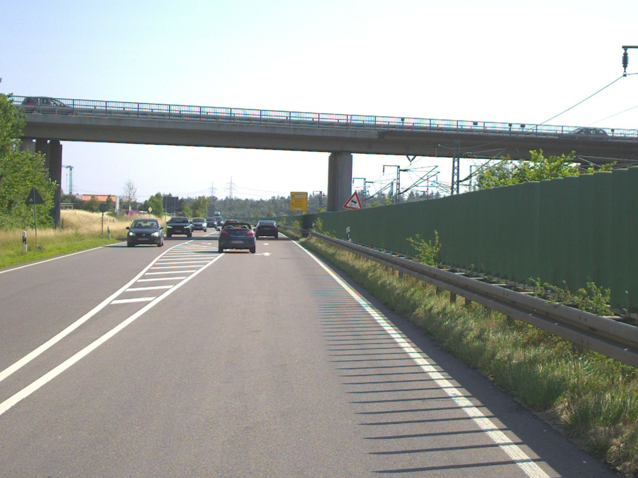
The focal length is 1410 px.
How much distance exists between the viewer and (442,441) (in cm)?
999

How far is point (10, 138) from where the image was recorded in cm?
6317

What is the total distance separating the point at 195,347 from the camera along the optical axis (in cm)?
1700

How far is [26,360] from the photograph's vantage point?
15240 millimetres

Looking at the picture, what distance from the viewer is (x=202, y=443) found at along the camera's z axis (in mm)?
9835

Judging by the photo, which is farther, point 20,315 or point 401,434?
point 20,315

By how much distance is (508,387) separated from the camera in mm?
13291

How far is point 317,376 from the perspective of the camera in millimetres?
14012

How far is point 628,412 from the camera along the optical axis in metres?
10.2

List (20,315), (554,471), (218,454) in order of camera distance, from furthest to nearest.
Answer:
1. (20,315)
2. (218,454)
3. (554,471)

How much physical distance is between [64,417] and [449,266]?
15.3 meters

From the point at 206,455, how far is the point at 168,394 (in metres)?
3.28

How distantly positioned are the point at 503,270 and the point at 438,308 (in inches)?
142

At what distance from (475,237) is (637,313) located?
10.2 m

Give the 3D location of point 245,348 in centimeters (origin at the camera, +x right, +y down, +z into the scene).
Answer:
(-89, 133, 1720)

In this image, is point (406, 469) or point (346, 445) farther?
point (346, 445)

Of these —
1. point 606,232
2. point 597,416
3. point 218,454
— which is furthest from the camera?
point 606,232

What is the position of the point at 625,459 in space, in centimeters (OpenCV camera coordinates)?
(198, 142, 918)

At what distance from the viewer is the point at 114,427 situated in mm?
10486

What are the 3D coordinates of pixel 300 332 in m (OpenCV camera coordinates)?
(-0.25, 1.28, 19.44)

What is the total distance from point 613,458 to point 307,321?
12.2m

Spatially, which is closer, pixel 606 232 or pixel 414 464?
pixel 414 464

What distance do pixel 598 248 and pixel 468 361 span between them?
3035mm
